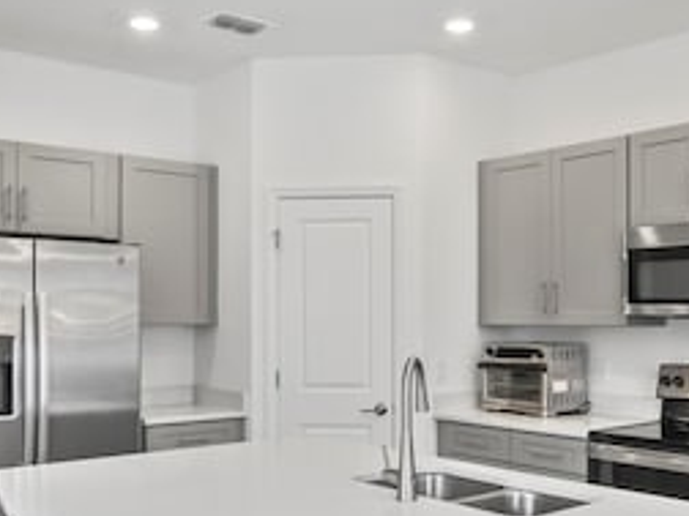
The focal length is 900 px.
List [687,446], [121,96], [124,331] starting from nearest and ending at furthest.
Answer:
[687,446] → [124,331] → [121,96]

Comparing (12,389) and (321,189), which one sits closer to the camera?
(12,389)

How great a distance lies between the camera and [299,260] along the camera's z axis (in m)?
4.66

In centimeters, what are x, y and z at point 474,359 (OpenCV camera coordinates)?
(70, 55, 476)

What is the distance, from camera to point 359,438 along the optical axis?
4480 millimetres

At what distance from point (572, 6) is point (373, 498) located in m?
2.56

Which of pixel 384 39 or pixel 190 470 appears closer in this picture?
pixel 190 470

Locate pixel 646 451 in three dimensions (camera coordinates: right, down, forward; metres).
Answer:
(1.23, 0.79, 3.58)

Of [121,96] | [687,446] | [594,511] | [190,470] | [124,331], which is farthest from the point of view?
[121,96]

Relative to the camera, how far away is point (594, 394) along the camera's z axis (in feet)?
14.8

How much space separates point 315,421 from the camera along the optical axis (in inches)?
180

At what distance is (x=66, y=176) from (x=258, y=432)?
5.24 feet

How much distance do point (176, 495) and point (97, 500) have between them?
203 millimetres

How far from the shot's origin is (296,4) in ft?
13.0

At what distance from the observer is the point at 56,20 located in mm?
4238

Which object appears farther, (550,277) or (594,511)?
(550,277)

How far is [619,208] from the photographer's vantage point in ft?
13.6

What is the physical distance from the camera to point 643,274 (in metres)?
3.99

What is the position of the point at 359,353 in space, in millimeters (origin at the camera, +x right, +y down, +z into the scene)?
(79, 497, 4580)

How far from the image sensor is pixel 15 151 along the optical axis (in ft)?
14.3

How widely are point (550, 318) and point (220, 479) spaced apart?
7.53 feet

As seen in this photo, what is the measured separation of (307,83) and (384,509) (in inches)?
118

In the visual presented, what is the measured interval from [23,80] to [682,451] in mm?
3657
